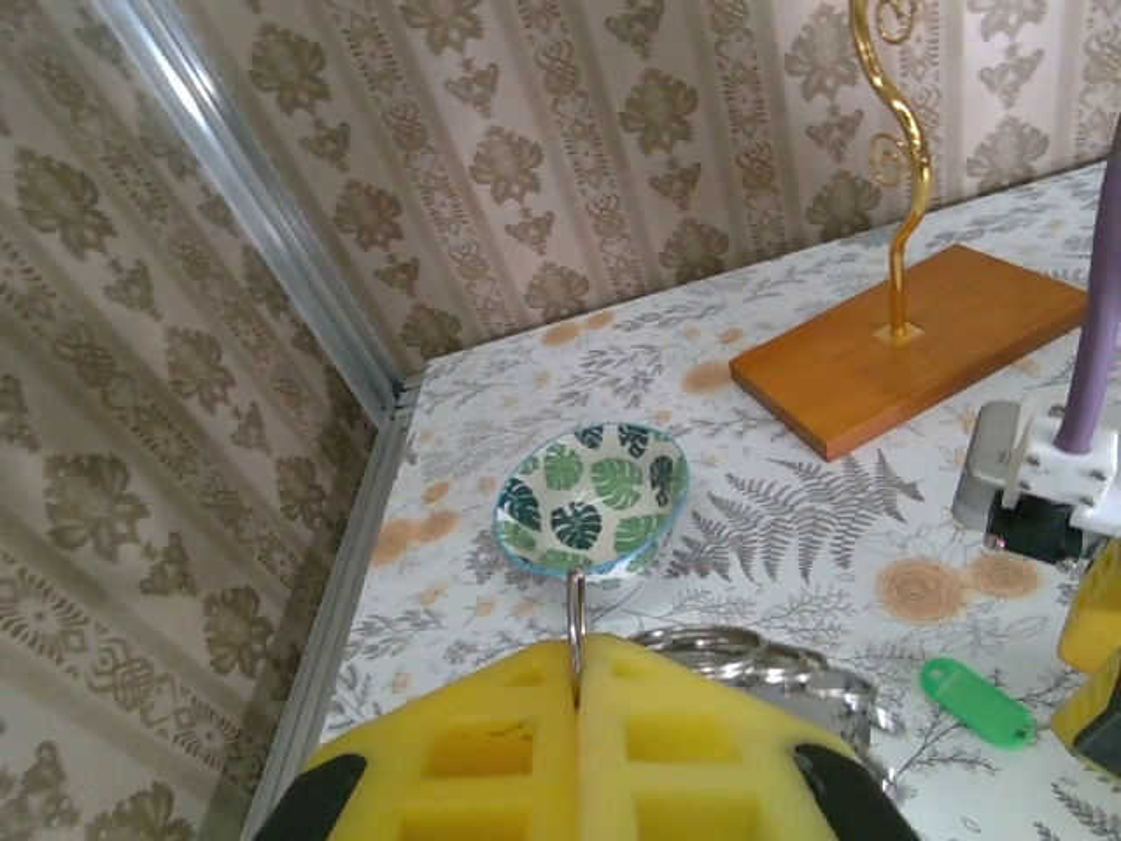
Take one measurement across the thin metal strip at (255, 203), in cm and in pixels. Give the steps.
Physical span ≈ 5.0 cm
Opposite edges: (236, 216), (283, 186)
Span in the image = √((283 - 236)² + (216 - 186)²) = 56 px
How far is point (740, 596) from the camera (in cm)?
38.9
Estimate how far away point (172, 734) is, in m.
0.411
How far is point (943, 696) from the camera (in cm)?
31.0
